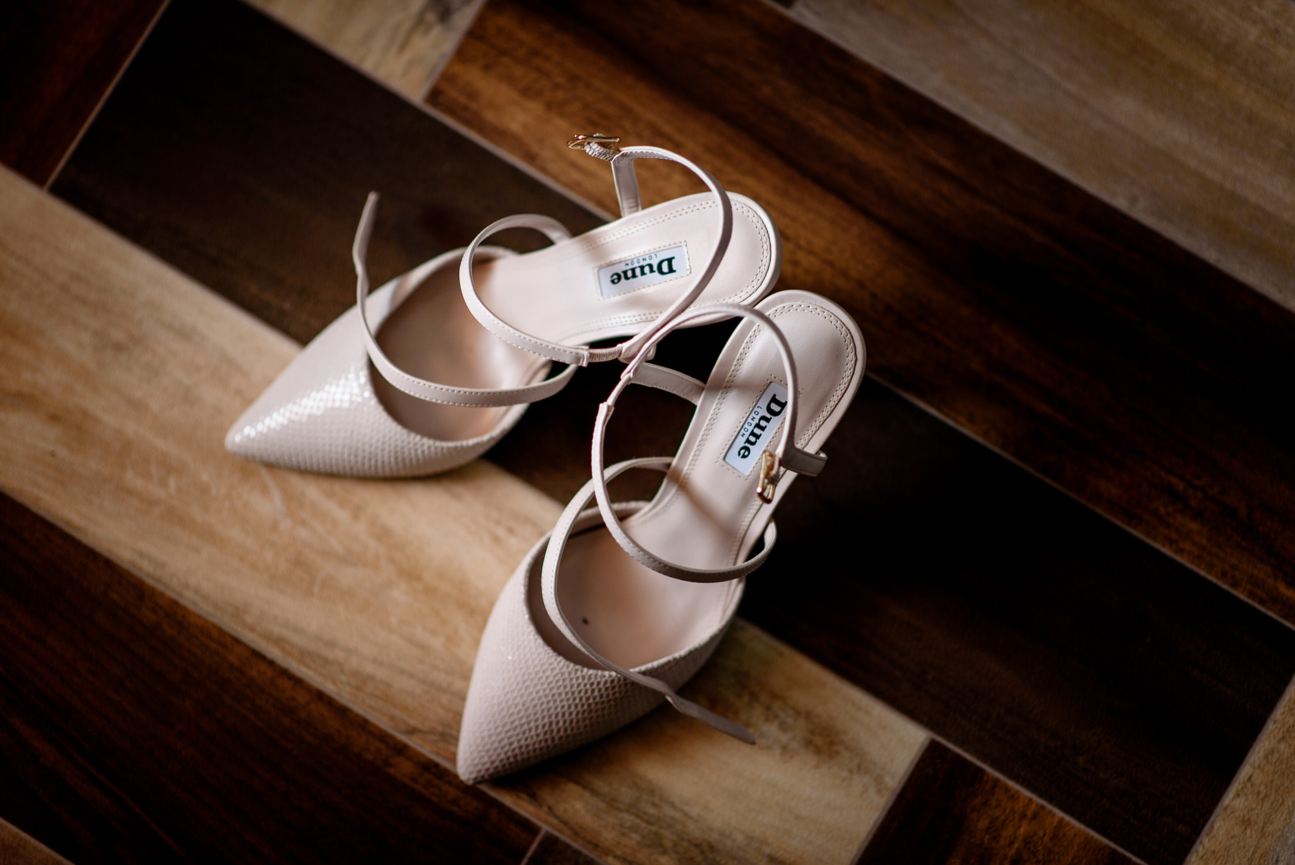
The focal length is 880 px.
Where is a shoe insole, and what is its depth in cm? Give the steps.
Position in the image: (711, 489)
Edge pixels: (592, 665), (836, 307)
Apparent size = √((836 − 592)² + (665 − 307)²) = 433 px
Actual size ≈ 16.9 cm
Distance = focal length × actual size ÷ apparent size = 880 × 16.9 ÷ 433 = 34.3 cm
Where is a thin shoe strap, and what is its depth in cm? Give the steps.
Position in the image: (579, 641)
Edge pixels: (566, 506), (747, 742)
Apparent size = √((747 − 566)² + (742 − 506)²) = 297 px
Actual size ≈ 10.7 cm
Distance = focal length × actual size ÷ apparent size = 880 × 10.7 ÷ 297 = 31.7 cm
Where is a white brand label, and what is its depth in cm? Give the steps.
Position in the image: (643, 271)
Edge pixels: (598, 284), (687, 258)
Apparent size = √((687 − 598)² + (284 − 258)²) = 93 px
Actual size ≈ 3.6 cm
Distance = focal length × actual size ÷ apparent size = 880 × 3.6 ÷ 93 = 34.1 cm
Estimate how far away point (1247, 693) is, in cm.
36.7
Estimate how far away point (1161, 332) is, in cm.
37.7
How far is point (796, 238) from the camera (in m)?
0.377
